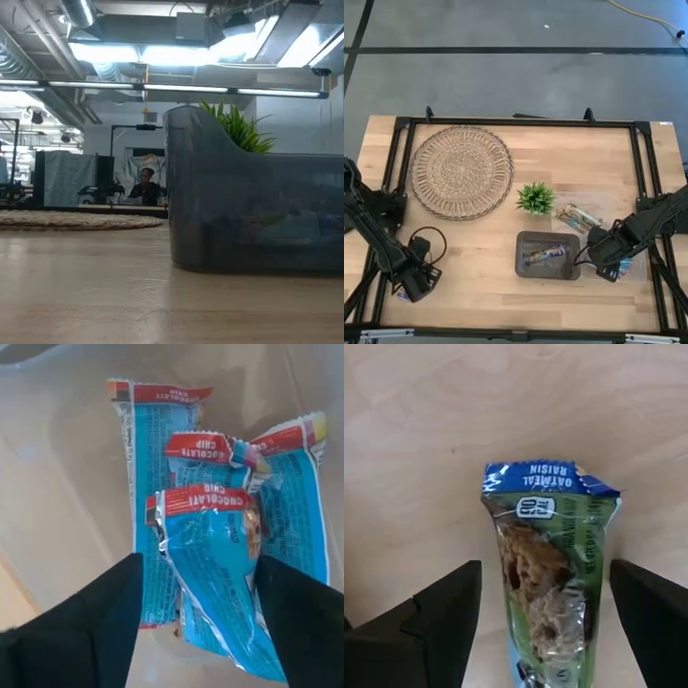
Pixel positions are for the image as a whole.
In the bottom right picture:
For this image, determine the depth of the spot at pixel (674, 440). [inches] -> About 3.9 in from the camera.
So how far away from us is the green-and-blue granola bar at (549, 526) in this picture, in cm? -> Close to 9.0 cm.
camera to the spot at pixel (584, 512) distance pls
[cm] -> Somewhere near 9.0 cm.
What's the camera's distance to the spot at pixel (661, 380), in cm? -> 9.3 cm.
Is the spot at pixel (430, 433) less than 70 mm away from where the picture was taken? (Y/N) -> N.
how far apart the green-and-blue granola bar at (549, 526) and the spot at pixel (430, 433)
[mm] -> About 50 mm, straight-line.
